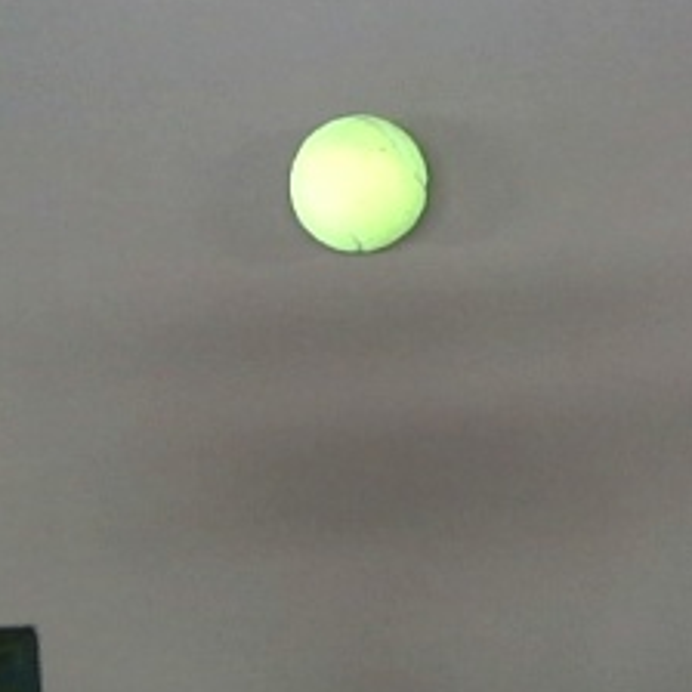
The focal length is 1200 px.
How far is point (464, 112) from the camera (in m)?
0.607
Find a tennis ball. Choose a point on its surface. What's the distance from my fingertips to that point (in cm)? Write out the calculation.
Where the fingertips would meet: pixel (397, 645), depth ≈ 16.4 cm
Tennis ball: pixel (356, 171), depth ≈ 56.8 cm
Forward = object depth − fingertip depth = 56.8 − 16.4 = 40.4 cm
Right of the fingertips ≈ -4.5 cm
Down from the fingertips ≈ -7.2 cm
Distance = √(forward² + right² + down²) = √(40.4² + (-4.5)² + (-7.2)²) = 41.3 cm
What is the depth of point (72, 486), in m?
0.637
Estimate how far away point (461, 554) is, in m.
0.648
